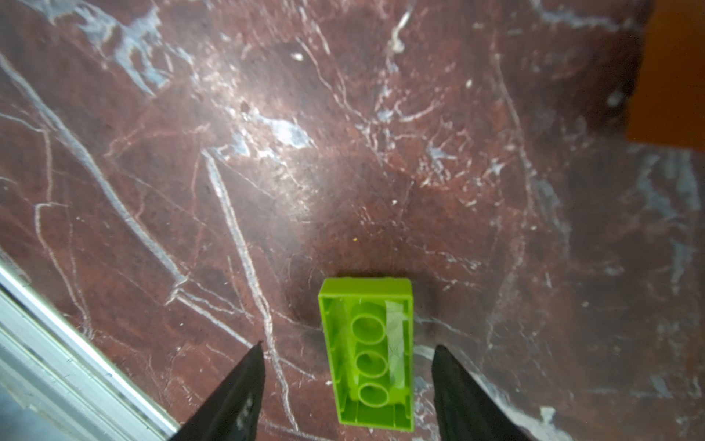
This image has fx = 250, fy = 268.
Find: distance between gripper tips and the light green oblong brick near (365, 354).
0.8 cm

